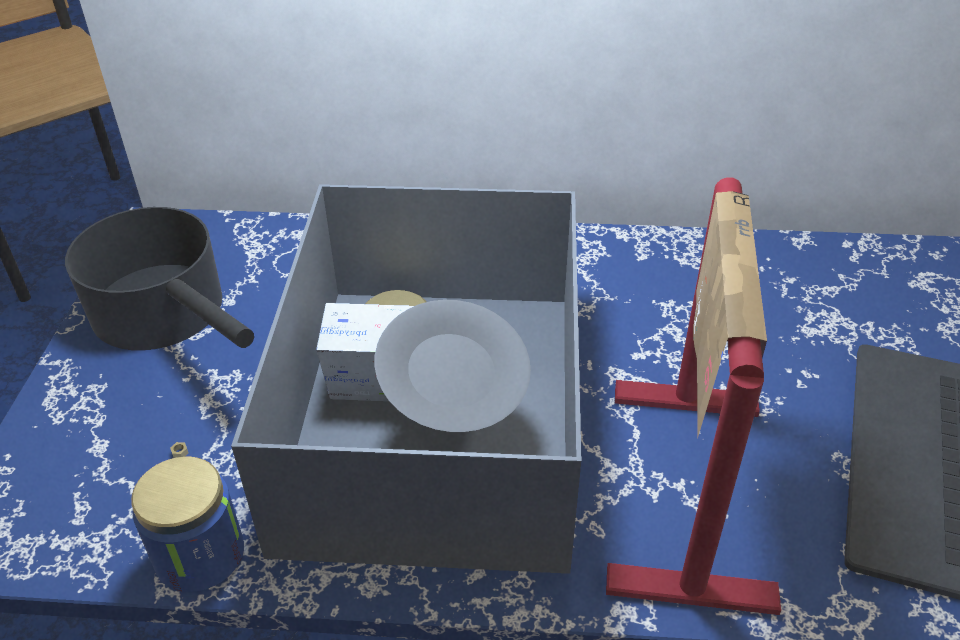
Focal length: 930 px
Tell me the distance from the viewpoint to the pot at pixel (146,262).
~124.5 cm
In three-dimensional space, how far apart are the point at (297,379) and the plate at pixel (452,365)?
~17.5 cm
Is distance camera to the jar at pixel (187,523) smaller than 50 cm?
no
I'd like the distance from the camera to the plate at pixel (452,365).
~96.9 cm
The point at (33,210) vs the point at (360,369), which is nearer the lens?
the point at (360,369)
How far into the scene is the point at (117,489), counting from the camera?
~98.1 cm
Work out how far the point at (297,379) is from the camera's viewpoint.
~100.9 cm
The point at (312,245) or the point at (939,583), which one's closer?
the point at (939,583)
